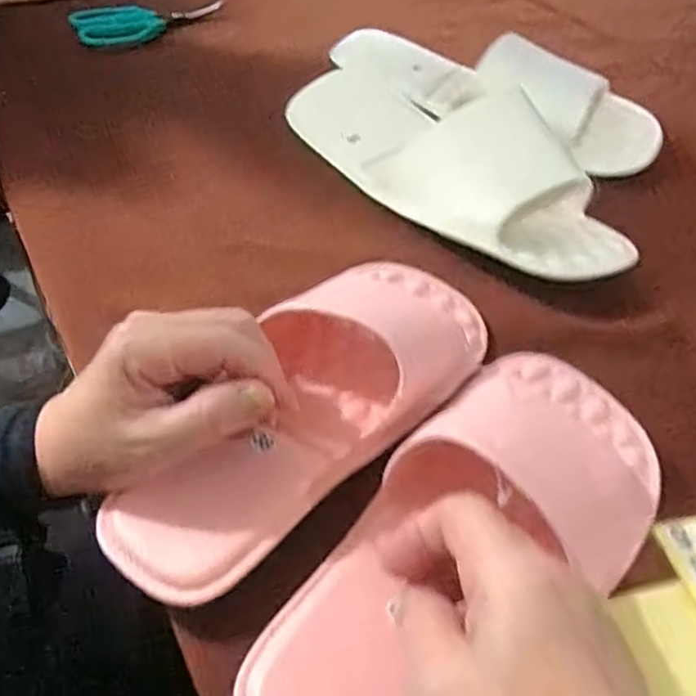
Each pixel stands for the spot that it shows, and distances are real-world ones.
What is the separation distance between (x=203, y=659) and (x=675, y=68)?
0.667 metres

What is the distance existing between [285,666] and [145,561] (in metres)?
0.069

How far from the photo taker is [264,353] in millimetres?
276

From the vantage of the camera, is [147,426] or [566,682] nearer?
[566,682]

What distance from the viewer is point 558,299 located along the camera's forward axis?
0.412 m

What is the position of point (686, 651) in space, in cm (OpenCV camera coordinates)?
(13.3, 12.1, 29.1)

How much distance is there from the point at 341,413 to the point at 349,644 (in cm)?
10.7

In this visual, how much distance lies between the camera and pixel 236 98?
25.80 inches

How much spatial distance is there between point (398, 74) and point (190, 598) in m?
0.457

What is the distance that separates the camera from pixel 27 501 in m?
0.312

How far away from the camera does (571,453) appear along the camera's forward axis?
12.08 inches

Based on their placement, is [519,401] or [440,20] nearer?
[519,401]

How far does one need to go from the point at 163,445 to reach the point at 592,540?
18.2cm

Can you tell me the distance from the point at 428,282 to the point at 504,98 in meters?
0.149

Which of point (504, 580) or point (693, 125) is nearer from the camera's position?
point (504, 580)

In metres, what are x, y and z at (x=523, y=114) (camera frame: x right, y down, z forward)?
(0.111, -0.152, 0.442)

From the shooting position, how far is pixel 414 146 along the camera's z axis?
458 millimetres

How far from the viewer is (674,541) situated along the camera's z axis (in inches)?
12.56

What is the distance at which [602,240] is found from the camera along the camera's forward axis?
44.0cm

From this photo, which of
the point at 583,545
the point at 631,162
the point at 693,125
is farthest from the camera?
the point at 693,125

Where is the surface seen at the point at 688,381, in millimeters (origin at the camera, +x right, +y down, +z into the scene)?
(192, 18, 413)

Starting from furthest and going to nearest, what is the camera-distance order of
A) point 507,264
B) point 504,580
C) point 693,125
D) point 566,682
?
point 693,125 > point 507,264 > point 504,580 > point 566,682

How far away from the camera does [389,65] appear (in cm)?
56.2
